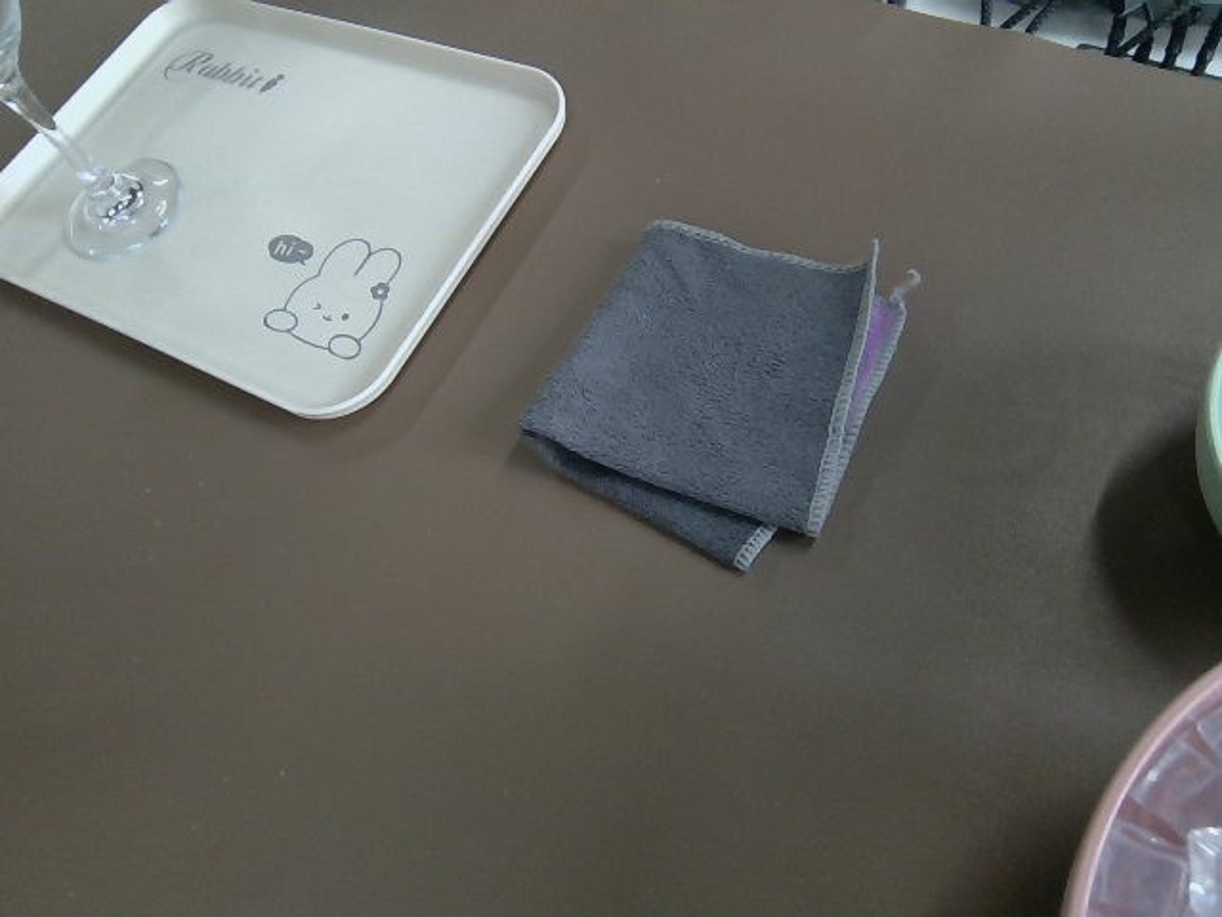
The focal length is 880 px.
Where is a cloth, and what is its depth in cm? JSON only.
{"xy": [716, 383], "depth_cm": 36.2}
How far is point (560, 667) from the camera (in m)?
0.331
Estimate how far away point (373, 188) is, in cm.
46.1
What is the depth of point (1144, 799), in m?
0.213
